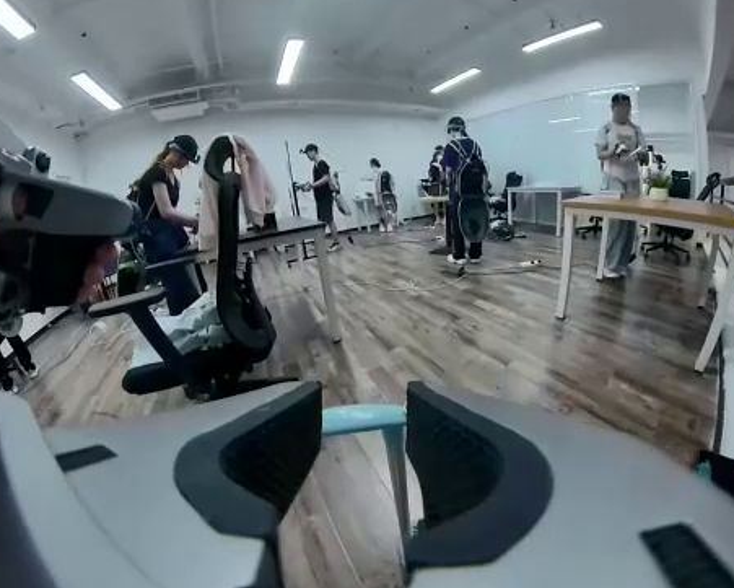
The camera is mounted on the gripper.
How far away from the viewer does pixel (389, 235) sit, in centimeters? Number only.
469.5
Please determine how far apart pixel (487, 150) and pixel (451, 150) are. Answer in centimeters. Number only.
346.6
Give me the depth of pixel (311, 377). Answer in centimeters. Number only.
130.4
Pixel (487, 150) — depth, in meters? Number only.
4.599
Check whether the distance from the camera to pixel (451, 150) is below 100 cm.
no
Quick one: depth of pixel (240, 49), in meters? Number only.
2.557
